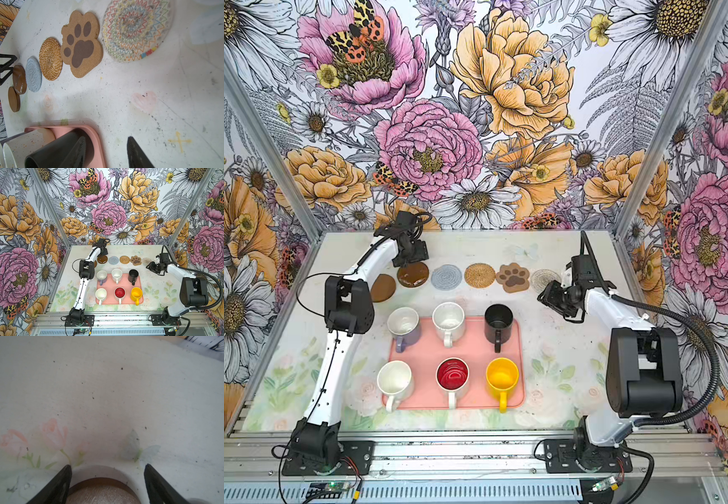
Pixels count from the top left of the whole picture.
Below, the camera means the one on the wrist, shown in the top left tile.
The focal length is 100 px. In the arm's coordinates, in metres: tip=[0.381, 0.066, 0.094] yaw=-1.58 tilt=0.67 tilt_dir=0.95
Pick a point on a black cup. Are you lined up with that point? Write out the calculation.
Black cup: at (54, 152)
Spot straight below the gripper: (131, 114)
Offset right in the picture: about -0.103 m
Offset up in the picture: about -0.058 m
Picture right, in the arm's axes = (cos(yaw), sin(yaw)) = (cos(-1.58), sin(-1.58)) = (-0.009, -1.000)
Picture up, in the arm's axes = (-sin(yaw), cos(yaw)) = (1.000, -0.009)
Move = offset right * picture right + offset up * picture up = -0.103 * (-0.009, -1.000) + (-0.058) * (1.000, -0.009) = (-0.057, 0.104) m
New position = tip + move = (0.381, 0.066) + (-0.057, 0.104) = (0.324, 0.170) m
Length of the move = sqrt((-0.057)^2 + 0.104^2) = 0.119 m
Lined up (within 0.02 m)? 0.119 >= 0.02, so no
